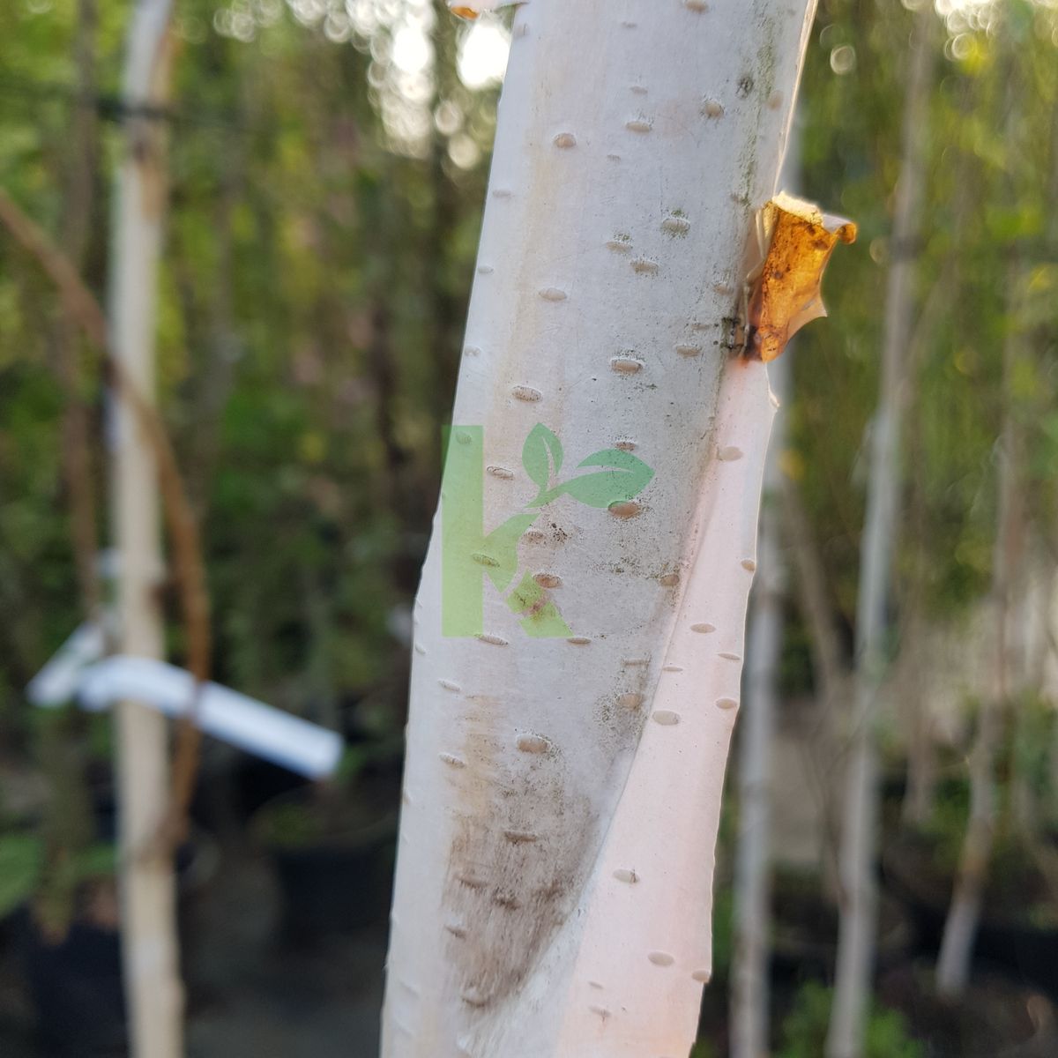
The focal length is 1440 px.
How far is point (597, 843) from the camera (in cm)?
54.2
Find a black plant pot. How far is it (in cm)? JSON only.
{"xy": [331, 868], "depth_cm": 226.0}
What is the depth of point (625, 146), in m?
0.51
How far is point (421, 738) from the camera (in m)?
0.56
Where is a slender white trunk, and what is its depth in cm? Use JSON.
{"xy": [1000, 683], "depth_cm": 191.8}
